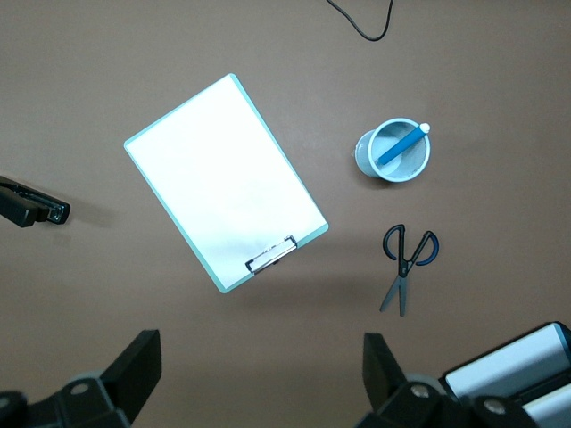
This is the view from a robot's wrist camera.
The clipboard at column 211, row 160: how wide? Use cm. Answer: 22.1 cm
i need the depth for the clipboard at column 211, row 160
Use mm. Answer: 583 mm
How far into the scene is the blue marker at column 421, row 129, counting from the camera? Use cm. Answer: 47.0 cm
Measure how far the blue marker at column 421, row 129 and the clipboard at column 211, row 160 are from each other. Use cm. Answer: 33.3 cm
